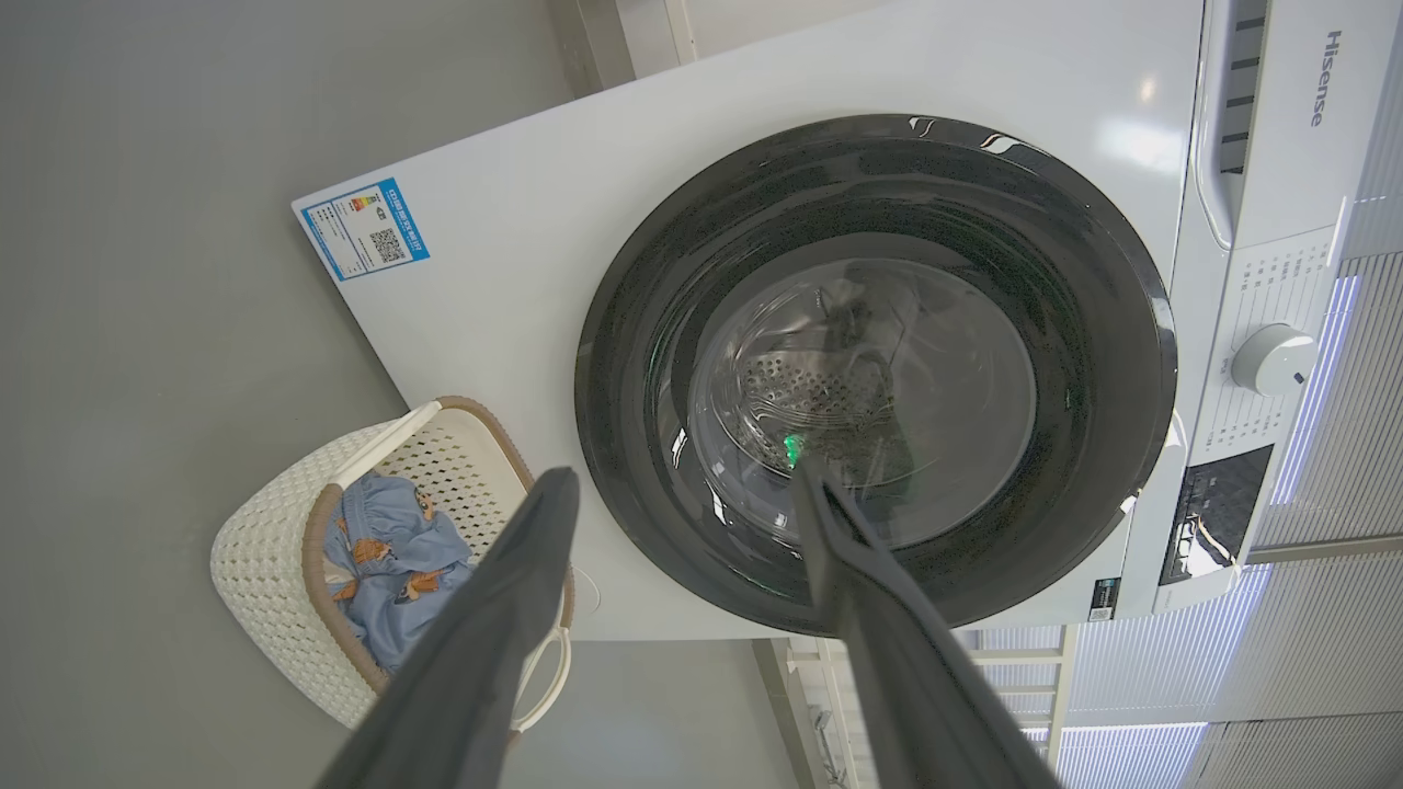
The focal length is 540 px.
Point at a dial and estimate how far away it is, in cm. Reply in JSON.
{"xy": [1273, 359], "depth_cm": 37.2}
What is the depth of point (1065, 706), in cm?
160.3
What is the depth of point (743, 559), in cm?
52.5
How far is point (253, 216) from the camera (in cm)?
42.6
